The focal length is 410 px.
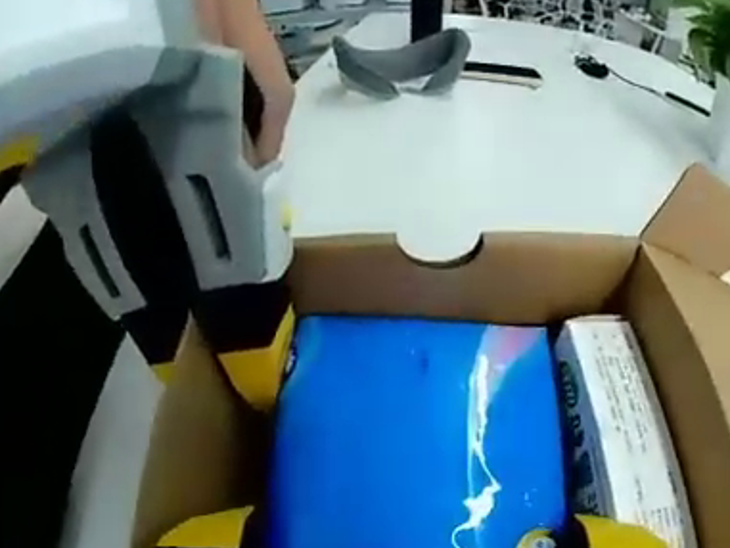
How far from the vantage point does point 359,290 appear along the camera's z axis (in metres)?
0.152

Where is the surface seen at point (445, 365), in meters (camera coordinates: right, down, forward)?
(0.029, 0.032, 0.140)

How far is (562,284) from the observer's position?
0.491 ft

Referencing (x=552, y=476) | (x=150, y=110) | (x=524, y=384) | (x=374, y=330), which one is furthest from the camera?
(x=374, y=330)

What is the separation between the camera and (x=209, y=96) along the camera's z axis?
0.079m

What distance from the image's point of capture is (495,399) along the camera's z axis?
0.419 feet

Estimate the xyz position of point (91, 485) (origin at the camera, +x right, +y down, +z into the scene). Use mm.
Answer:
(-164, 113, 172)

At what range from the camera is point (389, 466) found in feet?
0.369

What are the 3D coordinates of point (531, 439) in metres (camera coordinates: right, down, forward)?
(0.054, 0.053, 0.115)

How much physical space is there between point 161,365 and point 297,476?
0.063 meters

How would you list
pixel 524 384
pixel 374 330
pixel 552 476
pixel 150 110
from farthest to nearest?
pixel 374 330
pixel 524 384
pixel 552 476
pixel 150 110

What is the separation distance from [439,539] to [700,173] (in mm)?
187

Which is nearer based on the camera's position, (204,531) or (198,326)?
(204,531)

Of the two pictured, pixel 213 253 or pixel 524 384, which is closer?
pixel 213 253

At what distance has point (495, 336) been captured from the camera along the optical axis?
15.0cm

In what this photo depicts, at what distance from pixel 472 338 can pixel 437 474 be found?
0.187ft

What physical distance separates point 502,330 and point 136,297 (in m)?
0.133

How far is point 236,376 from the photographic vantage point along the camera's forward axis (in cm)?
13.4

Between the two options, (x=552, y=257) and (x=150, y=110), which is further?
(x=552, y=257)

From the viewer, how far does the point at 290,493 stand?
0.109 meters

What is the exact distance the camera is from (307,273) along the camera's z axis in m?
0.149

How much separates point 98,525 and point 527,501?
8.47 inches

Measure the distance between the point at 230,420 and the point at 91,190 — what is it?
0.305 ft
